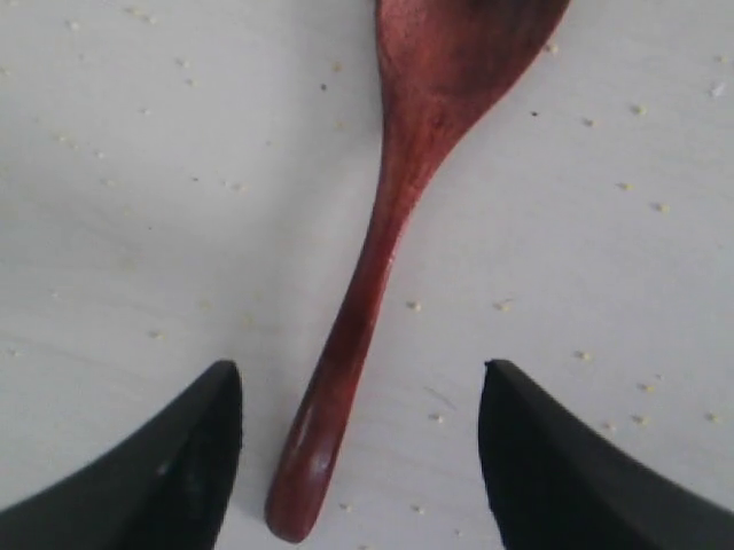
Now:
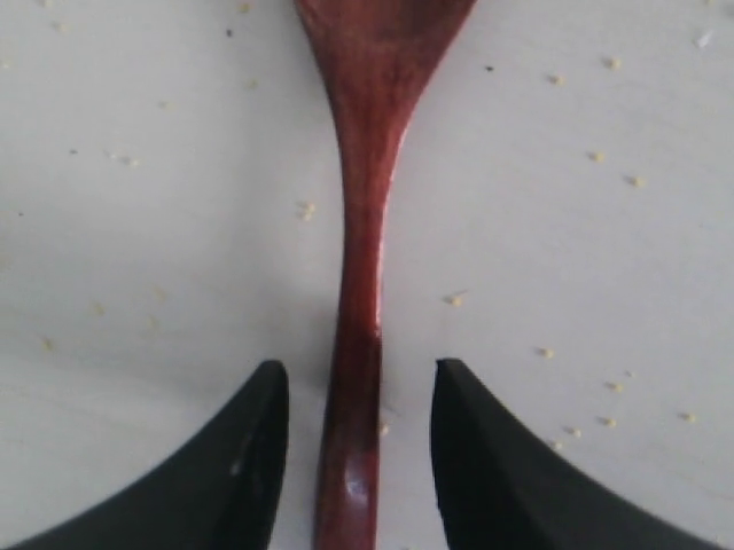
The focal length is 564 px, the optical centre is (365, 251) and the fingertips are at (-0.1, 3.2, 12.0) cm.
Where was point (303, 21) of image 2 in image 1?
[380, 65]
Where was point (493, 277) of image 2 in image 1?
[535, 288]
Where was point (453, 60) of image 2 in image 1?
[502, 110]
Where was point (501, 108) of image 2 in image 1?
[544, 146]
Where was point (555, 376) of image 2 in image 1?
[592, 376]
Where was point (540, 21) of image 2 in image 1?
[578, 76]
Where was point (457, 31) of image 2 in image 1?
[500, 97]
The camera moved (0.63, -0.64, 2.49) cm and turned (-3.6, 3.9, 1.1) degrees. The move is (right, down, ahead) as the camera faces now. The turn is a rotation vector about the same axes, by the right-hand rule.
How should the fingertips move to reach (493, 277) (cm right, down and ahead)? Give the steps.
In image 1: (535, 288)
Lens distortion: small
Corrected for the turn = (535, 288) rotated by (3.6, -3.9, -1.1) degrees = (494, 249)
Parallax in y = 249 - 277 = -28 px
Pixels from centre = 249 - 251 = -2 px
Depth = (focal length × move down - pixels from centre × move ahead) / parallax = (564 × (-0.64) - (-2) × 2.49) / (-28) = (-360.96 - (-4.98)) / (-28) = -355.98 / (-28) = 12.7 cm
Right of the camera = (x - centre x) × depth / focal length = (493 - 365) × 12.7 / 564 = 2.9 cm
Down from the camera = (y - centre y) × depth / focal length = (277 - 251) × 12.7 / 564 = 0.6 cm
From the fingertips = (right, down, depth) - fingertips = (2.9, 0.6, 12.7) - (-0.1, 3.2, 12.0) = (3.0, -2.6, 0.7) cm
Between the fingers? no
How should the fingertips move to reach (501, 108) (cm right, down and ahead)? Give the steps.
In image 1: (544, 146)
Lens distortion: small
Corrected for the turn = (544, 146) rotated by (3.6, -3.9, -1.1) degrees = (502, 108)
Parallax in x = 502 - 501 = 1 px, too small to triangulate
Estimated depth ≈ 11.7 cm
Right of the camera = (x - centre x) × depth / focal length = (501 - 365) × 11.7 / 564 = 2.8 cm
Down from the camera = (y - centre y) × depth / focal length = (108 - 251) × 11.7 / 564 = -3.0 cm
From the fingertips = (right, down, depth) - fingertips = (2.8, -3.0, 11.7) - (-0.1, 3.2, 12.0) = (2.9, -6.2, -0.3) cm
Between the fingers? no
